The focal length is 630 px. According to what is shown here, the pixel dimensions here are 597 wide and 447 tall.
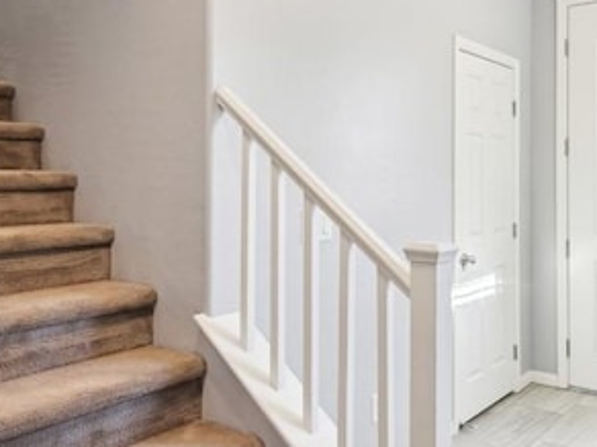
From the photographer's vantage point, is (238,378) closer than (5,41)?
Yes

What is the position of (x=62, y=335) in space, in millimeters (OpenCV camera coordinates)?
(-683, 328, 2046)

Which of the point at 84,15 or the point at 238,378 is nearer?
the point at 238,378

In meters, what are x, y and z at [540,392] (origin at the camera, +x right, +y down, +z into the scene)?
(1.50, 1.04, 3.76)

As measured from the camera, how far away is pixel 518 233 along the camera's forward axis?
376 centimetres

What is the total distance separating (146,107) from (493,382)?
248 centimetres

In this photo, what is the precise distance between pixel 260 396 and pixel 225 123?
0.86 m

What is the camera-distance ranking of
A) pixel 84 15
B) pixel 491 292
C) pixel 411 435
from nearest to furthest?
pixel 411 435, pixel 84 15, pixel 491 292

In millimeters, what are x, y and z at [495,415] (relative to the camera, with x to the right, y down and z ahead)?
(1109, 1065, 3453)

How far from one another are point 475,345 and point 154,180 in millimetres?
2039

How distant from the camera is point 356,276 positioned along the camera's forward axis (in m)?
2.65

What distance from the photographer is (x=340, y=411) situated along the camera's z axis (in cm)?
176

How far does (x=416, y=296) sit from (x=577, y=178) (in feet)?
8.27

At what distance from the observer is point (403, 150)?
2862mm

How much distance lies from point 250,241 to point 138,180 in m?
0.53

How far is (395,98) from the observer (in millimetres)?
2806

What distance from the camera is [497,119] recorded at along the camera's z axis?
355cm

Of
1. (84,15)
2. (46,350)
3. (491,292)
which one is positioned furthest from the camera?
(491,292)

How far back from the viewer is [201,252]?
6.94ft

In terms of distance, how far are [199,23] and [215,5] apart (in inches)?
3.1

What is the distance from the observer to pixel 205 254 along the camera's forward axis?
6.91 ft

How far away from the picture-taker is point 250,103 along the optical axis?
2.21m

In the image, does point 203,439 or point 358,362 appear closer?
point 203,439
